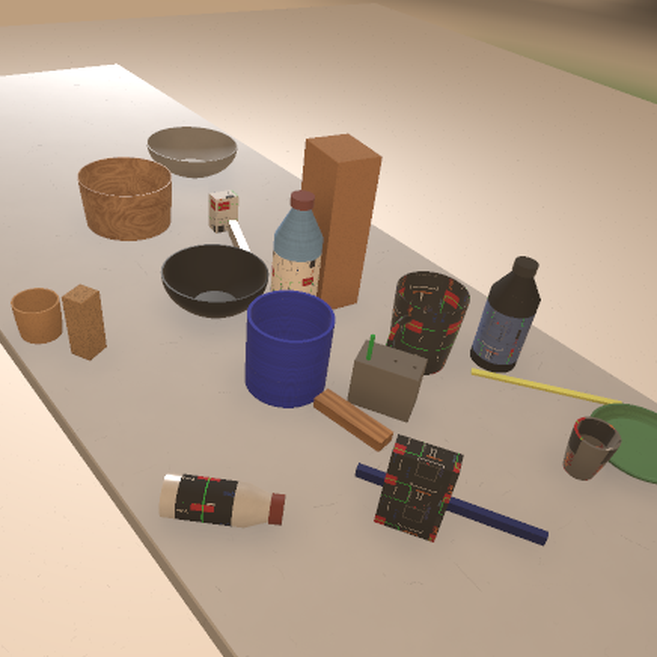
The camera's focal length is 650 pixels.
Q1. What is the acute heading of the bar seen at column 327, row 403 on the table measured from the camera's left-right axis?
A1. 41°

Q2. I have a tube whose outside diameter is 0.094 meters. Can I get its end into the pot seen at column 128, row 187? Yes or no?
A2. yes

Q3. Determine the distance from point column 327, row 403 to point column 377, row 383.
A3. 0.064 meters

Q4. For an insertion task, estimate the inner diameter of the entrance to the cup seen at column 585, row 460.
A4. 0.045 meters

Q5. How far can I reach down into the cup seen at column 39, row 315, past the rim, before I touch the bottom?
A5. 0.046 meters

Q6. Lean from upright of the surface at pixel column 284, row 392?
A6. 0°

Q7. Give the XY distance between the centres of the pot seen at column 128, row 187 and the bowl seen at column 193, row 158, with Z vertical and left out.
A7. 0.230 meters

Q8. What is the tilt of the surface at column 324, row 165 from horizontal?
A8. 89°

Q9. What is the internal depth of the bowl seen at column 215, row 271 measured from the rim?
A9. 0.054 meters

